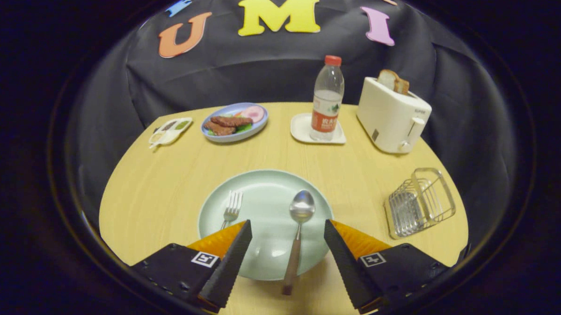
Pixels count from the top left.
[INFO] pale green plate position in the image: <267, 182>
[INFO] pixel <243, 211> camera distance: 23.0 centimeters
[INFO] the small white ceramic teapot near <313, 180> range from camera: No small white ceramic teapot in this image
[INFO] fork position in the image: <232, 208>
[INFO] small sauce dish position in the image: <170, 130>
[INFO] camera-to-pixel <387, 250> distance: 5.9 centimeters
